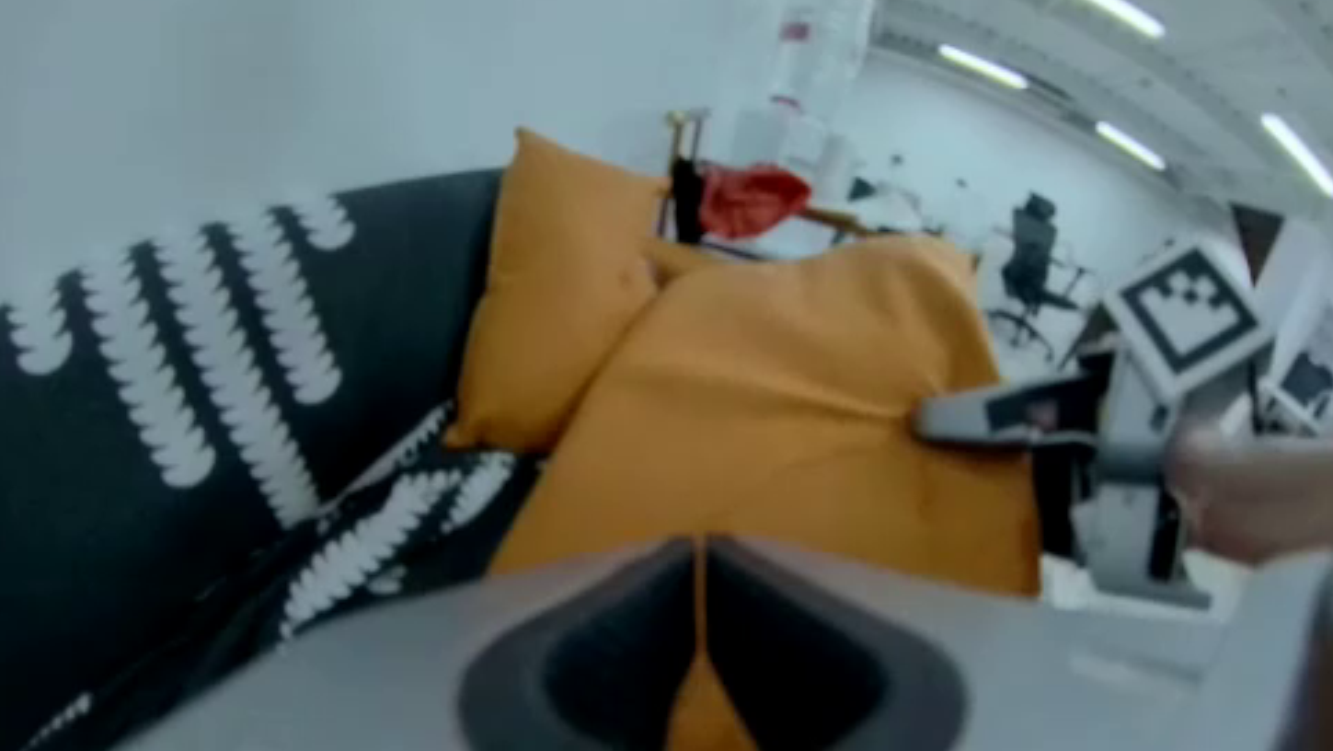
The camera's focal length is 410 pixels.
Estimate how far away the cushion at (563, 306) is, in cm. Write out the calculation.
True size ≈ 32.8 cm
Opposite edges: (533, 449), (594, 160)
Apparent size = √((594 − 533)² + (449 − 160)²) = 295 px
Distance from the camera = focal length × true size / apparent size = 410 × 32.8 / 295 = 45.6 cm
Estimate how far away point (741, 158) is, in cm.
120.7
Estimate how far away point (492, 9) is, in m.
0.400
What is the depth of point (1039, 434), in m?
0.160
